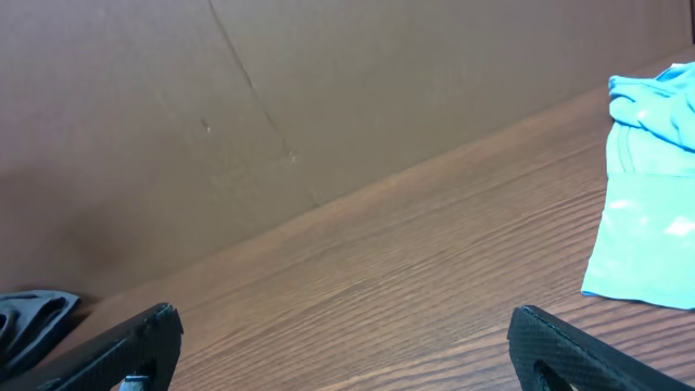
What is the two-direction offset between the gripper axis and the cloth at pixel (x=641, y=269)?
Move 23.1 cm right and 9.6 cm down.
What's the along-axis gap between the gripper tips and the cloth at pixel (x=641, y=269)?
Roughly 15.3 cm.
